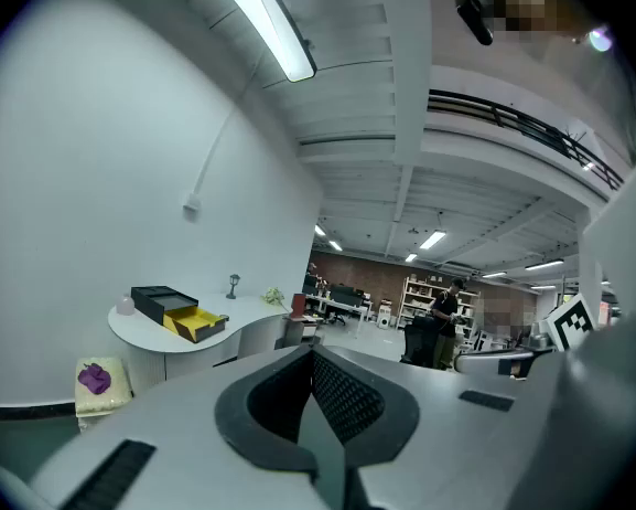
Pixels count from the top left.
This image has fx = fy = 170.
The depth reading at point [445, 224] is 3.14 metres.
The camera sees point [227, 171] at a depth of 1.08 metres.
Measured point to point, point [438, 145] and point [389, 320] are 5.80 metres apart.
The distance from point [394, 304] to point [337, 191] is 4.53 metres.
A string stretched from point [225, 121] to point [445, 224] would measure 4.11 metres.
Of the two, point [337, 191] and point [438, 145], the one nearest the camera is point [438, 145].
